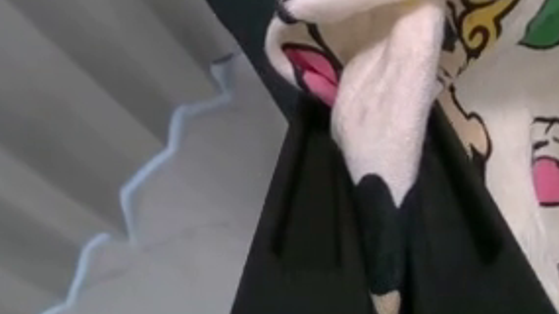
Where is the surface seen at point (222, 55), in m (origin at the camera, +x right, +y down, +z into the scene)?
(-0.148, -0.271, 1.698)

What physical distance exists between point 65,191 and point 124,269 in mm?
222

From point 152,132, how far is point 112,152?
112 mm

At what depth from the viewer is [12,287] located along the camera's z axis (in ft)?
4.705

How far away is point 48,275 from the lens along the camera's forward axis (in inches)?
58.42

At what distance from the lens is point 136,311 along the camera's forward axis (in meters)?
1.417

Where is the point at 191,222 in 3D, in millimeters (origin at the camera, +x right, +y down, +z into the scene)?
(-196, 147, 1484)

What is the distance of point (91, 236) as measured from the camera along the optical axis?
1544 millimetres

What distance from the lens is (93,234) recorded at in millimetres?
1546

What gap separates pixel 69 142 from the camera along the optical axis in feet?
4.690

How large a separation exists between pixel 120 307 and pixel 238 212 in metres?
0.324

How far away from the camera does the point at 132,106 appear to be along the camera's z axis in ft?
5.007

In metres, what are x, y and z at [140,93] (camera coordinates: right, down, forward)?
(-0.330, -0.154, 1.540)

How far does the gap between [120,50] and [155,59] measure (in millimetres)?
101

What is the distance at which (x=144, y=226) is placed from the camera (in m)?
1.540

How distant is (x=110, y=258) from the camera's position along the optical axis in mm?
1530
